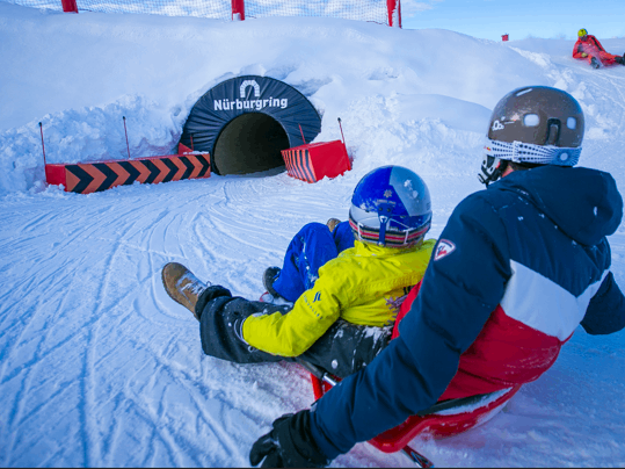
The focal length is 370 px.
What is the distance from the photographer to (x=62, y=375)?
76.5 inches

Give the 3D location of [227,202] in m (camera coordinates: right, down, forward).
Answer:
(-1.44, -0.54, 6.17)

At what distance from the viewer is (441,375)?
102 cm

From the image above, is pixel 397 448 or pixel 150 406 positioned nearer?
pixel 397 448

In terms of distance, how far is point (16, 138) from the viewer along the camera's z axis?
692 cm

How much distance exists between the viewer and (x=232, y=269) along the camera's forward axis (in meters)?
3.34

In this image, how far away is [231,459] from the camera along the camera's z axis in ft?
4.71

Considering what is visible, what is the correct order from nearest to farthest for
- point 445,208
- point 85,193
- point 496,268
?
point 496,268 < point 445,208 < point 85,193

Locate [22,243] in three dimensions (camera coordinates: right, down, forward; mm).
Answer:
(-3207, 95, 3962)

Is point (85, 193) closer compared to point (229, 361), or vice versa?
point (229, 361)

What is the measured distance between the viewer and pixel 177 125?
9.71m

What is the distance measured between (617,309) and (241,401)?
179 cm

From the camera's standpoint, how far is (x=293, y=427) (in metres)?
1.23

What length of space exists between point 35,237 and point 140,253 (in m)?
1.48

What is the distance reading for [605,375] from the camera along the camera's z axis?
1855mm

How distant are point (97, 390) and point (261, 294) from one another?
1.29 metres

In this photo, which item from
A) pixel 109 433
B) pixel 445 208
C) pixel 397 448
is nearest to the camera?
pixel 397 448

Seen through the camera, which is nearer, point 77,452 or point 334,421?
point 334,421

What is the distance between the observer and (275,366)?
6.69ft

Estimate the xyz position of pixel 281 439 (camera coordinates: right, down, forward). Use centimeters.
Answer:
(-11, 69, 124)

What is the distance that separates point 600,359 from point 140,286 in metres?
3.16

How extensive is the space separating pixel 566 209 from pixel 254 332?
1348 millimetres

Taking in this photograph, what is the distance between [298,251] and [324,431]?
1.43 m
